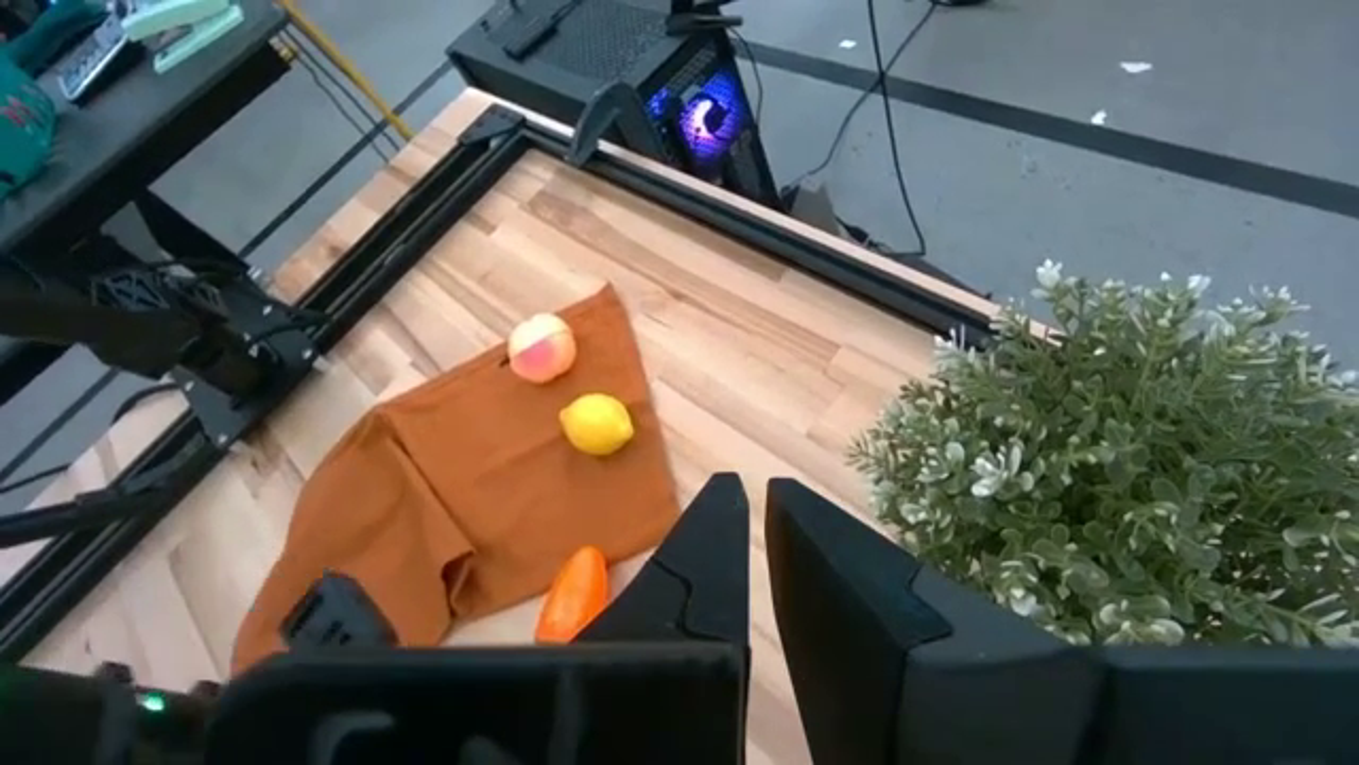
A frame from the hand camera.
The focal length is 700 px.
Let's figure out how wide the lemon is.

45 mm

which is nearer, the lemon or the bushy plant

the bushy plant

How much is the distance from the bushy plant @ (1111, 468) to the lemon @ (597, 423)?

330 mm

